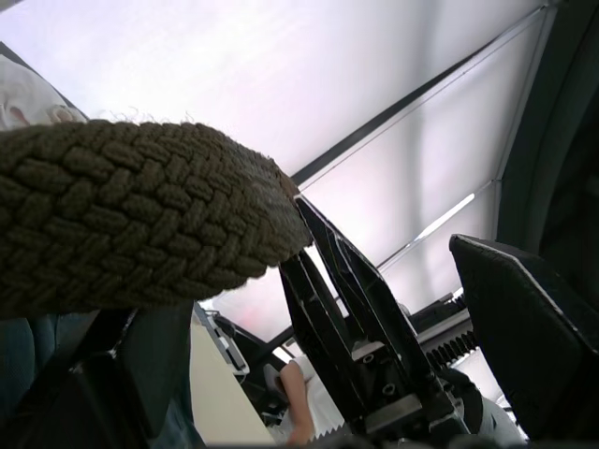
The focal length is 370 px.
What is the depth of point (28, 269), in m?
0.060
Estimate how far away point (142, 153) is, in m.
0.064
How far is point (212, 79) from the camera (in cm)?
93.9
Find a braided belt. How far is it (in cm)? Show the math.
Pixel: (123, 215)
Edge pixels: (143, 123), (157, 305)
Span in pixels = sqrt((157 - 143)**2 + (305 - 123)**2) = 183 px
Actual span ~ 3.3 cm
Depth = focal length * actual span / span in pixels = 370 * 3.3 / 183 = 6.7 cm
